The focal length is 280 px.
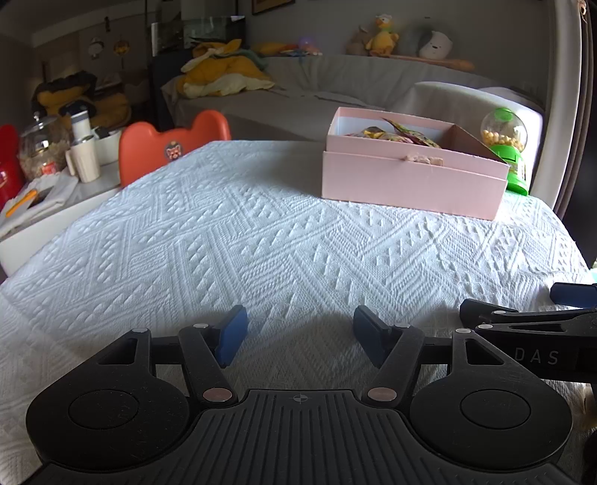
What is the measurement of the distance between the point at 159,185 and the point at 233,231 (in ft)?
0.532

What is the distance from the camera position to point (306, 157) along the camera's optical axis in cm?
38.2

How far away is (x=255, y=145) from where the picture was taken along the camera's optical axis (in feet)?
1.426

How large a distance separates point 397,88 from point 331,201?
117.7 cm

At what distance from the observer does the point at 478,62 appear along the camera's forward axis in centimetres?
80.9

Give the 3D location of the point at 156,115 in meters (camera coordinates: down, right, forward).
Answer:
(-1.285, -1.403, 2.269)

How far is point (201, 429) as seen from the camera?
0.156 ft

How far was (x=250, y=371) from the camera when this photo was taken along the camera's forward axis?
5.33 inches

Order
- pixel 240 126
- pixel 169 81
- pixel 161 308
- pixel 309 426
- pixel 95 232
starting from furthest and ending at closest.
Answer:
pixel 169 81 → pixel 240 126 → pixel 95 232 → pixel 161 308 → pixel 309 426

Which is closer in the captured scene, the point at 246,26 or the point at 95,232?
the point at 95,232

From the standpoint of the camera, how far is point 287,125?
96.2 centimetres

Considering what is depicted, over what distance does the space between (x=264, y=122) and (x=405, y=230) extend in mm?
998

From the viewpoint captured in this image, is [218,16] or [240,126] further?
[218,16]

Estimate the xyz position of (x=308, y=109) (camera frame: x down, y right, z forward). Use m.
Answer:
(-0.613, 0.037, 1.145)

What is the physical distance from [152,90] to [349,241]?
2871 mm

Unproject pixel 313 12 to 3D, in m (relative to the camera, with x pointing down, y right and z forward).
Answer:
(-1.744, 0.095, 1.539)

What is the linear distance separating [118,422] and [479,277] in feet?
0.772

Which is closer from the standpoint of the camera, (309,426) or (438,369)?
(309,426)

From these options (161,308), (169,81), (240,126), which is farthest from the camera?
(169,81)

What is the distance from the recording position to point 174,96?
6.615 feet

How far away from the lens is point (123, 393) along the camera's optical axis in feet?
0.175

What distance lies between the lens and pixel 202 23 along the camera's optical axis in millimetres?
2121

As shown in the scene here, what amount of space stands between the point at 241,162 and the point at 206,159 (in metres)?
0.063
